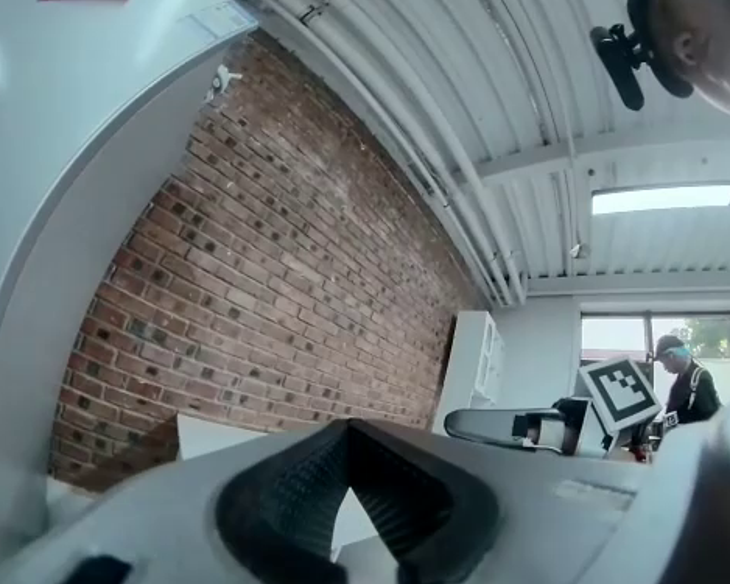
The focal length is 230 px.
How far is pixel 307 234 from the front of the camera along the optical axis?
1.059 m

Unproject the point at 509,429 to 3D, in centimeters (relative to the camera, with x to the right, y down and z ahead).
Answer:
(13.5, 12.2, 17.9)

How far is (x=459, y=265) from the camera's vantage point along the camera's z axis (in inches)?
91.49

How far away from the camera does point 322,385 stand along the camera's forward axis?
106.9cm

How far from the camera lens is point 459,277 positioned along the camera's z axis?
2311 mm

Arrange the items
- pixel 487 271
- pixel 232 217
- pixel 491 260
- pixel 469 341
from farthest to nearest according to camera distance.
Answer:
pixel 487 271 → pixel 491 260 → pixel 469 341 → pixel 232 217

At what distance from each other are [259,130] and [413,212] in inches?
47.22

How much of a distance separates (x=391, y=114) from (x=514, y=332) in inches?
110.04

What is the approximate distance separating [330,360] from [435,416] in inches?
51.85

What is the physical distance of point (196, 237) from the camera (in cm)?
70.8

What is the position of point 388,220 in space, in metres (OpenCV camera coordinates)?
(0.155, -0.467, 1.507)

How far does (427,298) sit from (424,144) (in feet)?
3.591

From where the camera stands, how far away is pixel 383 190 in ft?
4.903

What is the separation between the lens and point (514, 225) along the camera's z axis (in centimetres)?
223.6

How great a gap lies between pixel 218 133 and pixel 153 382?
38.74 inches

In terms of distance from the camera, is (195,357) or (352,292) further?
(352,292)

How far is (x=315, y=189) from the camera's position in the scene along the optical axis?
110.3 centimetres

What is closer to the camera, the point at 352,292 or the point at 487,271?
the point at 352,292

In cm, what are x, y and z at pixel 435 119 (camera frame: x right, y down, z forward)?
(43.1, -102.9, 122.2)

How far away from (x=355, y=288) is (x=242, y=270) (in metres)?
0.609

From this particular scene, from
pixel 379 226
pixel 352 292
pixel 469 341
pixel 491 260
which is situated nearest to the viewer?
pixel 352 292

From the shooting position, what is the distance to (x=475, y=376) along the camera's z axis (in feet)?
5.616

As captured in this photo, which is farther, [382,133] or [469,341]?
[469,341]
